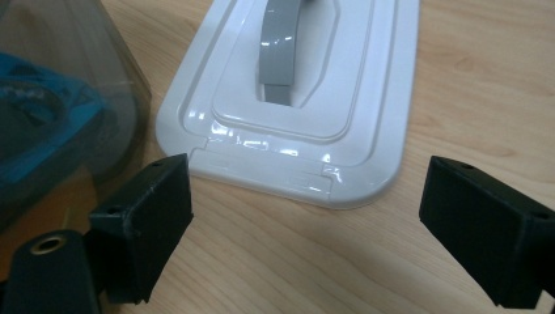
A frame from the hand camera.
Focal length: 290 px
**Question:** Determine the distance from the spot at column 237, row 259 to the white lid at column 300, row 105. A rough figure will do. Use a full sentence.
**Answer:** The distance from the spot at column 237, row 259 to the white lid at column 300, row 105 is 11 centimetres.

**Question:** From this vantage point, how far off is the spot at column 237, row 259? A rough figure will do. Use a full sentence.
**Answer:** The spot at column 237, row 259 appears at a camera distance of 17 centimetres.

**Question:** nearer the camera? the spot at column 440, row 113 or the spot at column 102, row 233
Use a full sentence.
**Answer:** In the depth comparison of the spot at column 440, row 113 and the spot at column 102, row 233, the closer one is the spot at column 102, row 233.

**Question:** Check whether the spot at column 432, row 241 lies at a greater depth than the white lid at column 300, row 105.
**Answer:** No.

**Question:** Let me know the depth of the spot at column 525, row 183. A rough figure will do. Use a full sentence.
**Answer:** Looking through the camera, the spot at column 525, row 183 is about 17 centimetres away.

